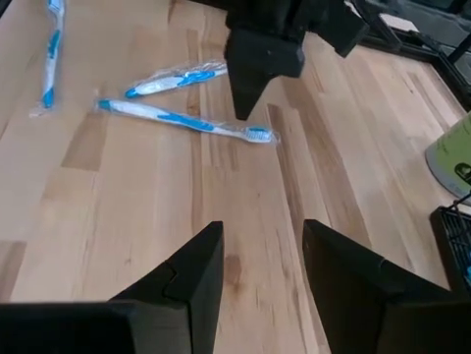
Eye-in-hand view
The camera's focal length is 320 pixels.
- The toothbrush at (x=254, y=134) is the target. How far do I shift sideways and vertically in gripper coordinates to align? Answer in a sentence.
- In the tool frame, pointing the fingers straight at the toothbrush at (x=254, y=134) calls for a shift of 0.7 cm right and 2.3 cm down.
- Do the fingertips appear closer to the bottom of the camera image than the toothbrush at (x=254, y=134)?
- Yes.
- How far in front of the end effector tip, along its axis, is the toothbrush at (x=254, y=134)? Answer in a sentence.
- The approach-axis offset between the TCP and the toothbrush at (x=254, y=134) is 25.1 cm.
